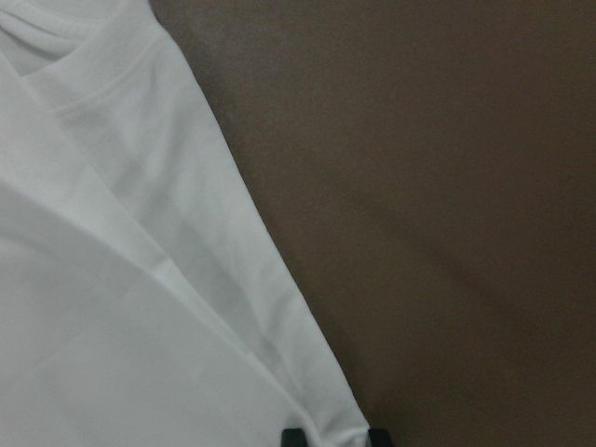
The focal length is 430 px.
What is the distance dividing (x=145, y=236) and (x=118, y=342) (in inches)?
1.60

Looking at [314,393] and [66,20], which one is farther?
[66,20]

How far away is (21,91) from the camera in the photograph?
181 millimetres

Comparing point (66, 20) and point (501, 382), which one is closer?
point (501, 382)

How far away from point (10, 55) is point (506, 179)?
0.211 metres

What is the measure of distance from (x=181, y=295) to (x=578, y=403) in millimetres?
146

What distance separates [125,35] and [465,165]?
0.484 ft

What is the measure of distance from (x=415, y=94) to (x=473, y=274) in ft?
0.240

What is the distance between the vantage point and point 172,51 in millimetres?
178

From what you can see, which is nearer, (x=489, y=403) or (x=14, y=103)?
(x=489, y=403)

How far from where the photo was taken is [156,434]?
6.07 inches

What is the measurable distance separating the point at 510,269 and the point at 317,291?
0.071 m

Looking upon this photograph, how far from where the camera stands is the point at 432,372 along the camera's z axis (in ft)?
0.501

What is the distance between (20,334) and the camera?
0.164 m

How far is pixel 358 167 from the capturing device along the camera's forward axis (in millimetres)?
168

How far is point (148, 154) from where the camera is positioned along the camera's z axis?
171 mm

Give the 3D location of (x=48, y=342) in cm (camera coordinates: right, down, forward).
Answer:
(-9.5, 4.5, 16.2)

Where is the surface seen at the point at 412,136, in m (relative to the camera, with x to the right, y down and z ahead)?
(0.044, -0.034, 0.168)

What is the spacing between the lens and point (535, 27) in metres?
0.172

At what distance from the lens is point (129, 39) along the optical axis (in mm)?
179

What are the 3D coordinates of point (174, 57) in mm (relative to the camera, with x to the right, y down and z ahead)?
(-51, -68, 177)
